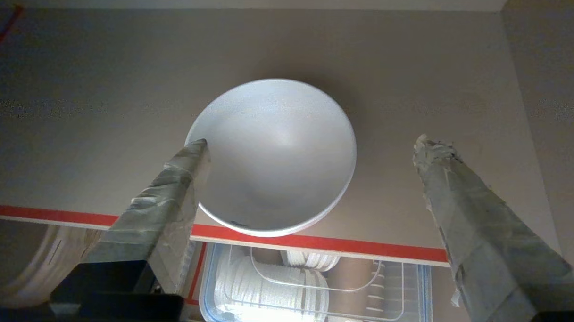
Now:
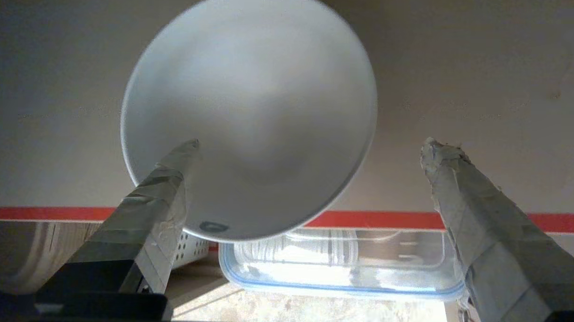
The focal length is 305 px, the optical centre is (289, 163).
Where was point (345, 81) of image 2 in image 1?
[335, 146]
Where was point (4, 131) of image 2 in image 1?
[58, 150]
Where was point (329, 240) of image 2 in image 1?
[303, 288]
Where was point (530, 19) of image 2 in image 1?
[459, 125]
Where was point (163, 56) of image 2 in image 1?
[214, 113]
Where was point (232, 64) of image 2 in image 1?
[256, 125]
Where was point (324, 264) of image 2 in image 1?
[297, 310]
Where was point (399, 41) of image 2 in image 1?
[373, 126]
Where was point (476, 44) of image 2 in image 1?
[425, 135]
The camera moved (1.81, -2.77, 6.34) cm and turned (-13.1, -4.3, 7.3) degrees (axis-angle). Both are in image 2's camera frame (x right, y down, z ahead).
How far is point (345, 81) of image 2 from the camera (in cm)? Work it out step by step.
In image 1: (335, 146)
Lens distortion: small
With the camera's turn undone = (335, 146) rotated by (13.1, 4.3, -7.3) degrees = (354, 66)
Disparity in y = 66 - 81 = -15 px
Pixels from centre = 66 - 163 = -97 px
Depth = (focal length · move down - pixels from centre · move ahead) / disparity = (305 · (-2.77) - (-97) · 6.34) / (-15) = (-844.85 - (-614.98)) / (-15) = -229.87 / (-15) = 15.3 cm
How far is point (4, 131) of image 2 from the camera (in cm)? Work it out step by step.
In image 1: (58, 150)
Lens distortion: small
With the camera's turn undone = (58, 150) rotated by (13.1, 4.3, -7.3) degrees = (83, 109)
Disparity in x = 83 - 4 = 79 px
Pixels from centre = 83 - 289 = -206 px
Depth = (focal length · move right - pixels from centre · move ahead) / disparity = (305 · 1.81 - (-206) · 6.34) / 79 = (552.05 - (-1306.04)) / 79 = 1858.09 / 79 = 23.5 cm
